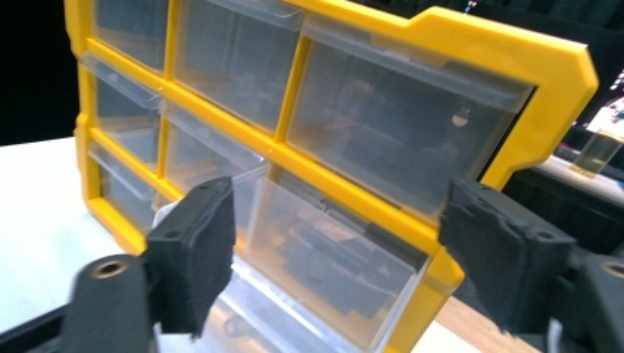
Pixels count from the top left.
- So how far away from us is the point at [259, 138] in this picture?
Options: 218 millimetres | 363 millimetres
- 218 millimetres
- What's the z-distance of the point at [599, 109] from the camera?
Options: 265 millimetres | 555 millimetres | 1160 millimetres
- 1160 millimetres
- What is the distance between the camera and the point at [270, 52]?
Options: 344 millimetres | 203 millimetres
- 203 millimetres
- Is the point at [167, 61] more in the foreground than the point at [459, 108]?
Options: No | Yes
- No
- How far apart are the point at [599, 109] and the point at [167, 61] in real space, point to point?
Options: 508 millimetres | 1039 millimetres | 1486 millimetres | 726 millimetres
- 1486 millimetres
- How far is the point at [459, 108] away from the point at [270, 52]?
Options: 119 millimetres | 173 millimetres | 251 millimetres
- 119 millimetres
